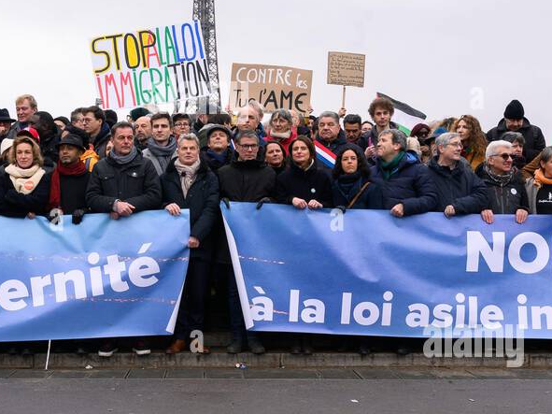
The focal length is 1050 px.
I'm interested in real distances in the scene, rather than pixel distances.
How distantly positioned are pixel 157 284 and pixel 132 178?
98 cm

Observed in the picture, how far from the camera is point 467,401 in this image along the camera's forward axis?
25.4ft

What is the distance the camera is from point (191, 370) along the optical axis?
8.88 metres

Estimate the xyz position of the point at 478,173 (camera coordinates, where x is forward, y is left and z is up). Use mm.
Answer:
(10243, -1943, 330)

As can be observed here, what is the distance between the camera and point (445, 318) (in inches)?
370

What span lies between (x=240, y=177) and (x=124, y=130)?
114 centimetres

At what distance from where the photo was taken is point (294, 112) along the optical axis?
18.5 m

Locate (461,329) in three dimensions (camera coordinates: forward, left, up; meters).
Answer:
(9.39, -1.62, -1.06)

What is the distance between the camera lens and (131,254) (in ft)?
30.4

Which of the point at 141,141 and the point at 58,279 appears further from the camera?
the point at 141,141

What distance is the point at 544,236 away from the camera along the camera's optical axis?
9.51 meters

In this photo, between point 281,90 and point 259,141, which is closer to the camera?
point 259,141

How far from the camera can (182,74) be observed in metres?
17.6

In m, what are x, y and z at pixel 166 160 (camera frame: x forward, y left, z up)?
(10.17, 1.07, 0.46)

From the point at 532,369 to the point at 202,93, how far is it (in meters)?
10.4

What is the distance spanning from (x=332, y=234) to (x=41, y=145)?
11.3ft

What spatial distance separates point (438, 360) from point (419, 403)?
174 cm

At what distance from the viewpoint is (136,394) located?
7798 mm

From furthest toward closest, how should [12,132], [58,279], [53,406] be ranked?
[12,132] > [58,279] > [53,406]

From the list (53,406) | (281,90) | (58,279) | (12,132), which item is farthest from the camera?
(281,90)

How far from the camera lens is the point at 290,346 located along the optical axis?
9.45 m

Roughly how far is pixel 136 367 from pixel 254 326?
1.09 m

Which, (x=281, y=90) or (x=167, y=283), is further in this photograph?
(x=281, y=90)
